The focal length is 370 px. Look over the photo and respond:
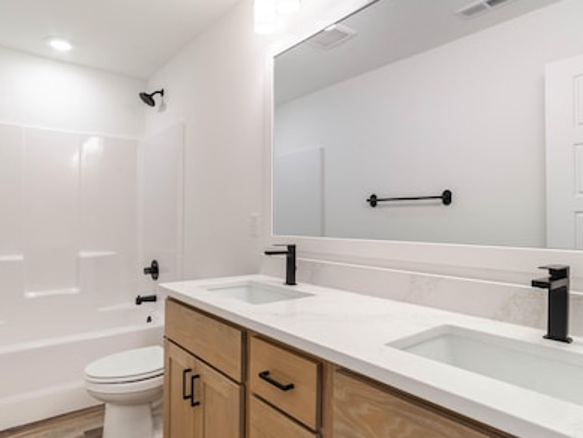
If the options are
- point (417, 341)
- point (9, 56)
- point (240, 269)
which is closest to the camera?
point (417, 341)

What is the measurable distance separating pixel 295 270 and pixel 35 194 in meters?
2.20

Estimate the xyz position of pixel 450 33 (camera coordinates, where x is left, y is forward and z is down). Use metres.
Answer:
(-0.52, 1.31, -0.62)

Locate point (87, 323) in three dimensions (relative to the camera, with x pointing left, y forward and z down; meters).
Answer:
(1.62, 2.79, 0.82)

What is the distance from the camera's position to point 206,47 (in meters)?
2.34

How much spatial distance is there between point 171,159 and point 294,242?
1.39 meters

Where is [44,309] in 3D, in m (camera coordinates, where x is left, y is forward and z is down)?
(1.86, 2.62, 0.68)

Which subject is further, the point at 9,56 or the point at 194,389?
the point at 9,56

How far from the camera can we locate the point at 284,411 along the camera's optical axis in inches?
37.7

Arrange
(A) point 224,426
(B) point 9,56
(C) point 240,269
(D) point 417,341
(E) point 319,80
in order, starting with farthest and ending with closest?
(B) point 9,56 > (C) point 240,269 > (E) point 319,80 > (A) point 224,426 > (D) point 417,341

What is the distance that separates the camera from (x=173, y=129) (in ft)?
8.69

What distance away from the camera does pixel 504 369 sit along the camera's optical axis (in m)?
0.96

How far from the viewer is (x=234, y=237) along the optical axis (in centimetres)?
208

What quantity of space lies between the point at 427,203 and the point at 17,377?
2403mm

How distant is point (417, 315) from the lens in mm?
1125

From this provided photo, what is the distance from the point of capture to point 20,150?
2554 millimetres

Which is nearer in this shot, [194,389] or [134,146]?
[194,389]

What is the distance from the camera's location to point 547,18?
1.09m

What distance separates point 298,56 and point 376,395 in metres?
1.49

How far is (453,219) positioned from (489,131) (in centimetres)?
29

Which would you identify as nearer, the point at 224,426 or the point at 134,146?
the point at 224,426

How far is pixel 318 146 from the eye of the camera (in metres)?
1.74

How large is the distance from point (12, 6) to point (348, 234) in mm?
2296
